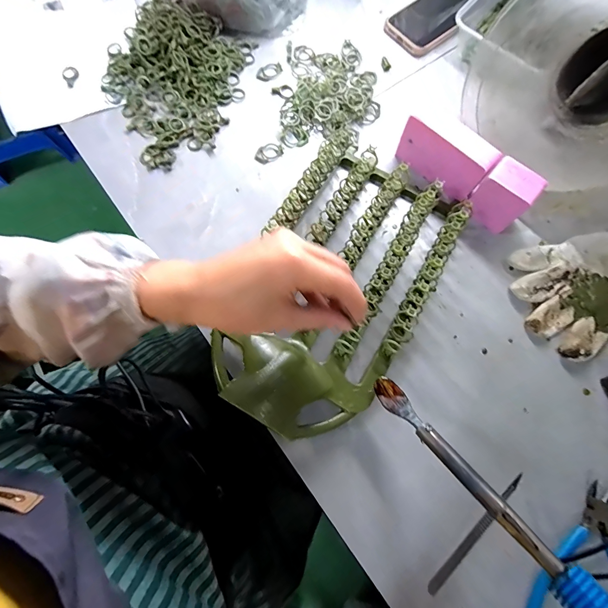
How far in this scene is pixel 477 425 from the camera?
36.1cm

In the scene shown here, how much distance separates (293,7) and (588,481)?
690mm

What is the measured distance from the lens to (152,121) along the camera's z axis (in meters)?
0.46

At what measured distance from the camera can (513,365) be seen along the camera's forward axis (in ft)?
1.25

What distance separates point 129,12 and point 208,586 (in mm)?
748

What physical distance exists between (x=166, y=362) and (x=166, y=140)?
30.1 centimetres

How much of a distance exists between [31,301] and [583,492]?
517mm

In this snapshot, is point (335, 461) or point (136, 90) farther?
point (136, 90)

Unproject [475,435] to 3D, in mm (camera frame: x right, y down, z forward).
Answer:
(179, 138, 358)

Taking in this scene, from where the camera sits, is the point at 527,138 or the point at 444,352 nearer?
the point at 444,352

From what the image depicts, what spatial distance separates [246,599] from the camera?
40.7 centimetres

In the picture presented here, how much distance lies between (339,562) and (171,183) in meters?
1.07

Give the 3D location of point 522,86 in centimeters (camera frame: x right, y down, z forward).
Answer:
(30.3, -30.2, 47.4)

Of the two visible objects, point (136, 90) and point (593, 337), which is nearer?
point (593, 337)

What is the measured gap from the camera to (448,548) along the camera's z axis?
1.090 feet

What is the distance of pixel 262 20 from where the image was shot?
47.7 cm

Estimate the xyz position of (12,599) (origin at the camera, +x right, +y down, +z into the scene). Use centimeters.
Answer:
(-14.8, 15.0, 17.3)

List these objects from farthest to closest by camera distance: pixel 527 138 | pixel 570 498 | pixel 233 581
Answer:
pixel 527 138
pixel 233 581
pixel 570 498

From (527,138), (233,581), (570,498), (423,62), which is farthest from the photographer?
(423,62)

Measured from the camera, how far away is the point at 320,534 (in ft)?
3.29

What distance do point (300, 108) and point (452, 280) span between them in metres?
0.30

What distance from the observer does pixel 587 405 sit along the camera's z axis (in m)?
0.37

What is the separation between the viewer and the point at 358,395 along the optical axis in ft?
1.10
